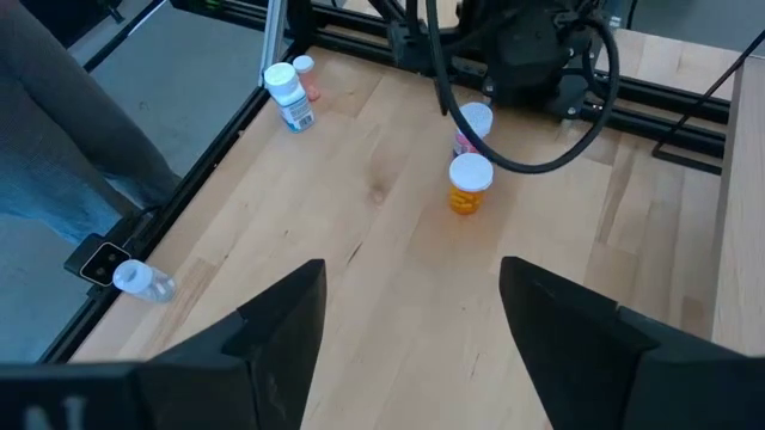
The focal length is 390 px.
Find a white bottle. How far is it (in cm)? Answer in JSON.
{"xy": [139, 280], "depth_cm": 38.8}
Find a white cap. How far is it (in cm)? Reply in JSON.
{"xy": [471, 169], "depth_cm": 40.5}
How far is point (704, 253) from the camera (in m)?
0.405
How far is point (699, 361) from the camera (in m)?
0.049
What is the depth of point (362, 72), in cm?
58.2
